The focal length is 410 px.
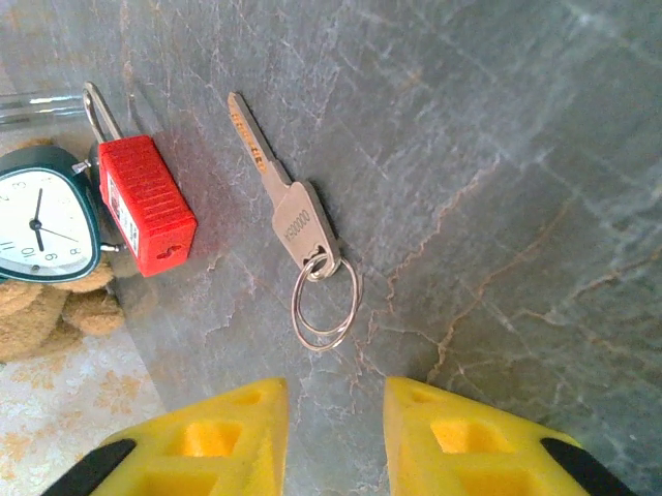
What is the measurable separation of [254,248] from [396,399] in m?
0.07

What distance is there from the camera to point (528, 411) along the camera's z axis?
0.07m

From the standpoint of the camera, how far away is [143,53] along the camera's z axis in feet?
0.46

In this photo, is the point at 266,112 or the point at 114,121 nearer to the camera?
the point at 266,112

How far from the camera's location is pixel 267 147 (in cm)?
10.0

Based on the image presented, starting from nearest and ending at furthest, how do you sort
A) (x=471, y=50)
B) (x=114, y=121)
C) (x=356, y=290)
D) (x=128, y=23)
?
(x=471, y=50) → (x=356, y=290) → (x=128, y=23) → (x=114, y=121)

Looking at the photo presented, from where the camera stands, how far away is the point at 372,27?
2.55 inches

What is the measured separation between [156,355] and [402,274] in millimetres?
344

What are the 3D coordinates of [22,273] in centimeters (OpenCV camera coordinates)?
(-21.1, 1.9, 27.0)

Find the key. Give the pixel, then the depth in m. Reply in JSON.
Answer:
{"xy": [279, 191], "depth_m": 0.100}

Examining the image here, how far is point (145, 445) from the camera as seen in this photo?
0.06 metres

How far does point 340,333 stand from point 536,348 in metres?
0.05

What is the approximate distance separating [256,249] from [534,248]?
0.09m

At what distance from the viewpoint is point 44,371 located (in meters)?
0.48

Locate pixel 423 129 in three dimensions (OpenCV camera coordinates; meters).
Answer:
(0.014, -0.018, 0.064)

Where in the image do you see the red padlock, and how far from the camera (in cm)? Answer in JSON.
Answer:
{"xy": [145, 202], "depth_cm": 15.2}

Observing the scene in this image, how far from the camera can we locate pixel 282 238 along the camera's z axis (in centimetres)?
10.6

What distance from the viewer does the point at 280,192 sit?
9.9 cm

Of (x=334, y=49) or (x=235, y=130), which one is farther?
(x=235, y=130)
